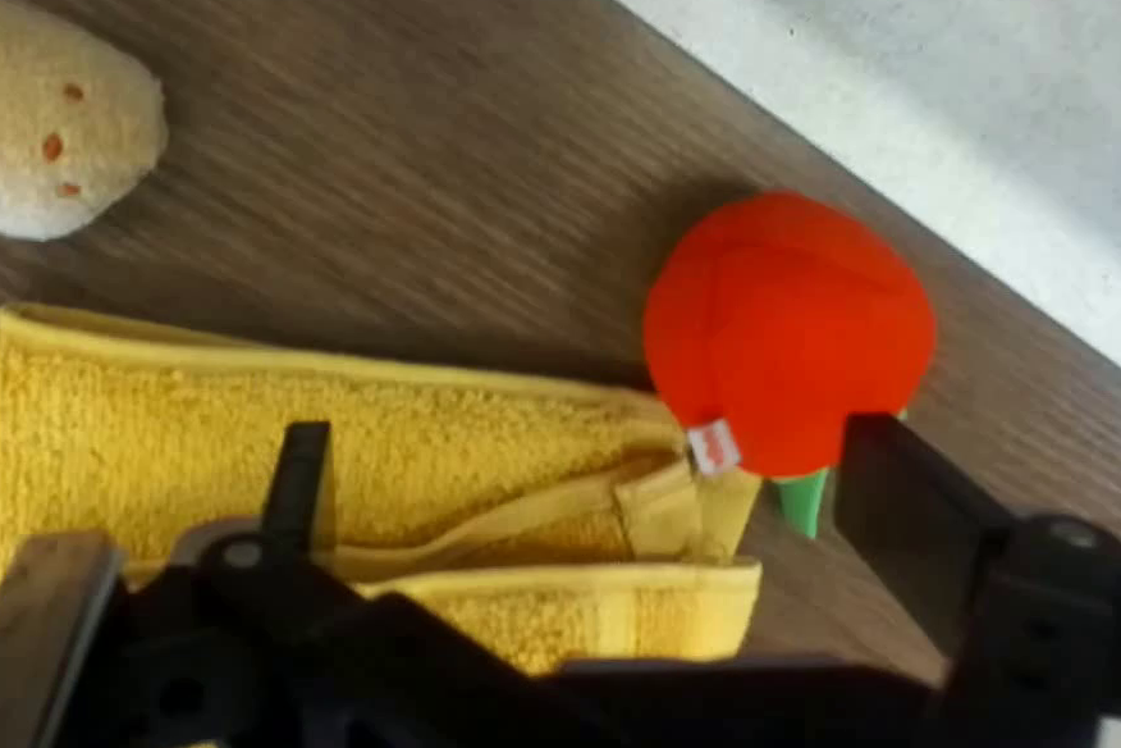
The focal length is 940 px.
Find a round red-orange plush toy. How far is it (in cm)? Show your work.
Position in the image: (791, 327)
Edges: (692, 461), (864, 225)
Apparent size = √((864 − 692)² + (461 − 225)²) = 292 px
Actual size ≈ 5.7 cm
Distance = focal length × actual size / apparent size = 940 × 5.7 / 292 = 18.3 cm
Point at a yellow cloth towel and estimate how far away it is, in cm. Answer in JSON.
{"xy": [458, 437], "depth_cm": 20.6}
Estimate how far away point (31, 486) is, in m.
0.204
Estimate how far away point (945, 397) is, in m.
0.215
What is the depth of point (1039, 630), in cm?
8.9
